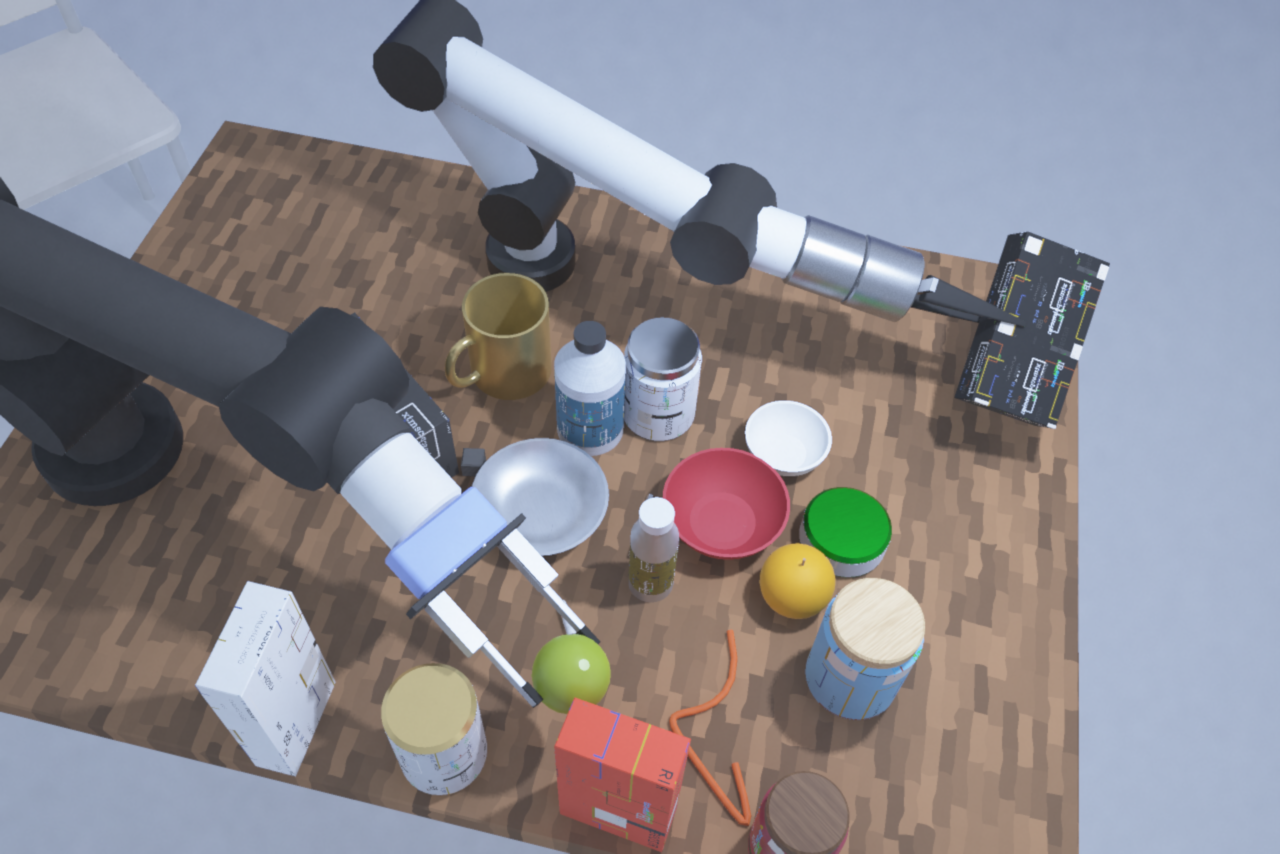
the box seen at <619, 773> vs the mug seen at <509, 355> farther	the mug
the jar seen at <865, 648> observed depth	89.1 centimeters
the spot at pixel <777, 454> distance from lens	114.1 centimeters
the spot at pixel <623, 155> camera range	103.4 centimeters
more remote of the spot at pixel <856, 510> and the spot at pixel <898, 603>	the spot at pixel <856, 510>
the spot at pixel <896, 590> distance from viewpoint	92.2 centimeters
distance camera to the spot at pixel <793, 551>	101.1 centimeters
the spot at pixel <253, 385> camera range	85.6 centimeters
